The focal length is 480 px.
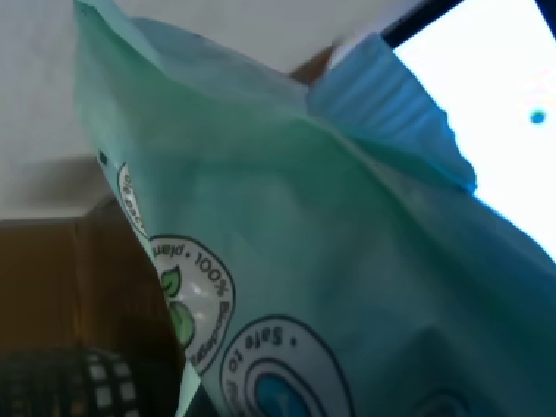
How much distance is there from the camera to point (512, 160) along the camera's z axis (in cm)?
19.0

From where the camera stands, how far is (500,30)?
19.0 centimetres

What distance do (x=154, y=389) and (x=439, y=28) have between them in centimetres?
42.5

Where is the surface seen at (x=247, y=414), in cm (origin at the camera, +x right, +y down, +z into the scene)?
(-0.4, 2.7, 6.3)

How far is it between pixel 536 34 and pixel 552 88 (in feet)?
0.073

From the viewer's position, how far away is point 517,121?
187mm

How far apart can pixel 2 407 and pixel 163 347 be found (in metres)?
0.159

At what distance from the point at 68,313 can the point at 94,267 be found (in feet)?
0.491

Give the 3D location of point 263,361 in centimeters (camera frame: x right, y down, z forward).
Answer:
(-0.2, 2.2, 6.9)

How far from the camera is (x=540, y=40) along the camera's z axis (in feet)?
0.580

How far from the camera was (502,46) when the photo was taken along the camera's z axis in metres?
0.189

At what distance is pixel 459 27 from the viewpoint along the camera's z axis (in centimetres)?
20.4

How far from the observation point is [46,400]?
0.427m

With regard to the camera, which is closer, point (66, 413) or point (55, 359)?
point (66, 413)

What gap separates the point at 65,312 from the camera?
0.839 m

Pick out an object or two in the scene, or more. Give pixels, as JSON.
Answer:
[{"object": "packet", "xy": [300, 281]}]
